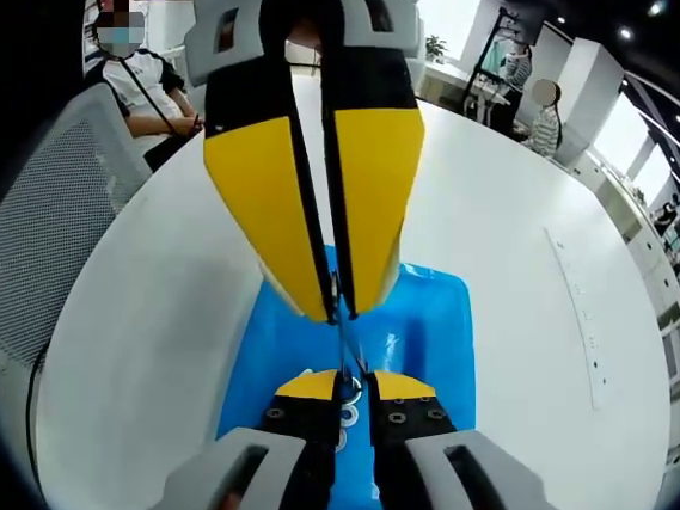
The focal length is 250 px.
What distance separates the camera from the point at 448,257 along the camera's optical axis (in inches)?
9.25

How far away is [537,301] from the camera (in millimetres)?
217

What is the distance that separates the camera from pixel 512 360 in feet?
0.565

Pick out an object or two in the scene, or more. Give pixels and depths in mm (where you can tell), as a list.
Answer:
- blue container (435, 326): 164 mm
- thin tweezers (341, 335)

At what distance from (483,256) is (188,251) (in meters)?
0.294

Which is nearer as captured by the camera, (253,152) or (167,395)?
(253,152)

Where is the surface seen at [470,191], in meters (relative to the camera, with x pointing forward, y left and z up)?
(0.322, -0.186, 0.093)

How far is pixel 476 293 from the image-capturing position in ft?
0.699

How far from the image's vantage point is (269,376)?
0.144 m

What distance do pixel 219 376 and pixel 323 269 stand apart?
0.137 meters

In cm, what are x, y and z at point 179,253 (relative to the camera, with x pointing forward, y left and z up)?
(19.0, 14.1, 0.2)

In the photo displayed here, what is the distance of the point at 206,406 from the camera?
0.409 ft

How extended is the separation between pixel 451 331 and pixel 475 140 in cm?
51.8

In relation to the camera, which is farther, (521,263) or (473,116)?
(473,116)

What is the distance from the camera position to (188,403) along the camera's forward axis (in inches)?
4.83

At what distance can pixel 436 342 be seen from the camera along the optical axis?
15.5 centimetres

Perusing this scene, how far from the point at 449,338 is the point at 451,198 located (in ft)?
0.705

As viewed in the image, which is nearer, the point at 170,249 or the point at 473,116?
the point at 170,249
